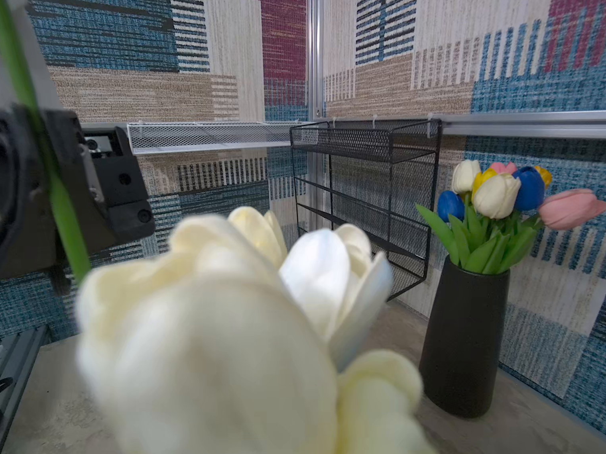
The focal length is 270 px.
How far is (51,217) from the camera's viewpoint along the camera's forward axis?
91mm

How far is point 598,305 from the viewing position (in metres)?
0.399

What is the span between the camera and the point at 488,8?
0.424 m

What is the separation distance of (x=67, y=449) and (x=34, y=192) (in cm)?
47.0

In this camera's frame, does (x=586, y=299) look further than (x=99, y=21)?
No

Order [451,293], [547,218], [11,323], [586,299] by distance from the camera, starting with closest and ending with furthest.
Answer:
[547,218] < [451,293] < [586,299] < [11,323]

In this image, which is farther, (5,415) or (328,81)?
(328,81)

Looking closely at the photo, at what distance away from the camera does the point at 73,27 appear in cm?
48.4

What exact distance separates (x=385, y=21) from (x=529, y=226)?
479 mm

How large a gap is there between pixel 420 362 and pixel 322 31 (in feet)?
2.499

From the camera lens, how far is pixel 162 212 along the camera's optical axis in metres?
0.654

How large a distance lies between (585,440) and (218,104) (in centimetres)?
85.8

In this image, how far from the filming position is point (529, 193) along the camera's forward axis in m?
0.292

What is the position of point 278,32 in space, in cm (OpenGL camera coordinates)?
(-6.7, 47.4, -69.7)

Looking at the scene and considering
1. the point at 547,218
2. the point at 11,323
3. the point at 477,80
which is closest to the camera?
the point at 547,218

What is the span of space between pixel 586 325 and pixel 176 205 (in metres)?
0.797

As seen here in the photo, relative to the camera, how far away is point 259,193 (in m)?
0.787

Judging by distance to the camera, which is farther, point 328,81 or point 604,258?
point 328,81

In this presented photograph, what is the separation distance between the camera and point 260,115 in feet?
2.396

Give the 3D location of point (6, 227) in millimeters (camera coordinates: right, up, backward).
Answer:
(-105, 0, -89)

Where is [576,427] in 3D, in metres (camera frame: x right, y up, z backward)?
(0.380, -0.262, -0.398)

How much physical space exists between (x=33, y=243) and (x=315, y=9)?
83.1 centimetres

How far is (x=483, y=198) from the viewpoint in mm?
296
